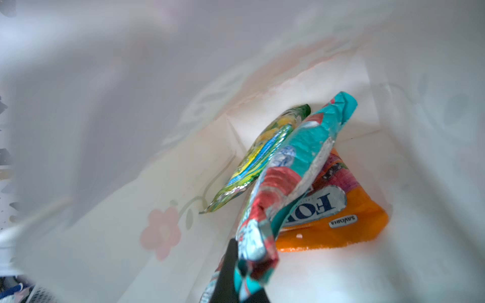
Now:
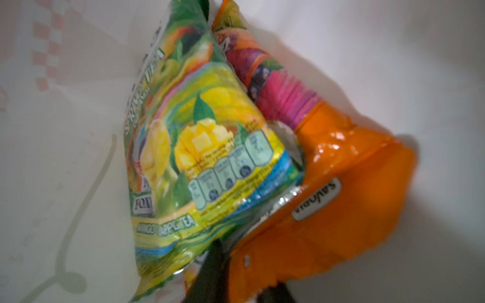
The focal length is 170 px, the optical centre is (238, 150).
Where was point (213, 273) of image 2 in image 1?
on the gripper
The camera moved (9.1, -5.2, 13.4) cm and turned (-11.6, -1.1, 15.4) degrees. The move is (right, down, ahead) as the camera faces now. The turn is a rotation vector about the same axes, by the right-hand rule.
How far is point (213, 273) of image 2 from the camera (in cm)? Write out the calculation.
Same point in image 1: it moves with the camera, so can't triangulate
Estimated depth ~ 6.9 cm
